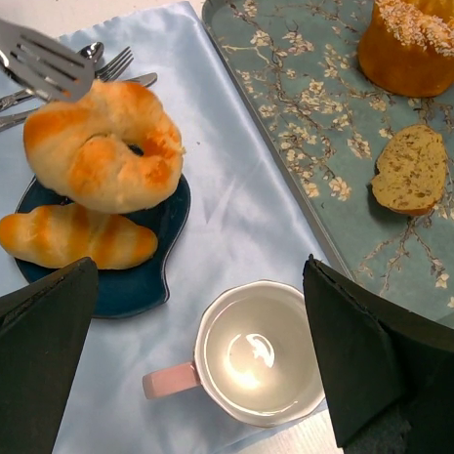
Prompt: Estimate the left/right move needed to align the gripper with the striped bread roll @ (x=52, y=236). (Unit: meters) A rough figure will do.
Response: left by 0.13 m

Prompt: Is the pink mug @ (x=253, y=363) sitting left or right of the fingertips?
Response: right

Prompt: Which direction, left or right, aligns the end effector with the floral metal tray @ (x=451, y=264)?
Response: right

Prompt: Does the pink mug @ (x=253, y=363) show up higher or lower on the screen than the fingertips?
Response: lower

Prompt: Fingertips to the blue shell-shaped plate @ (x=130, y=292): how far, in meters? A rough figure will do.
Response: 0.19 m

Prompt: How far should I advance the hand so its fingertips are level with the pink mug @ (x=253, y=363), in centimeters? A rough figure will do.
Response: 3 cm

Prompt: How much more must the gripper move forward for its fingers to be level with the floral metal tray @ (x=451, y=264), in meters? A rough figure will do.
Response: 0.11 m

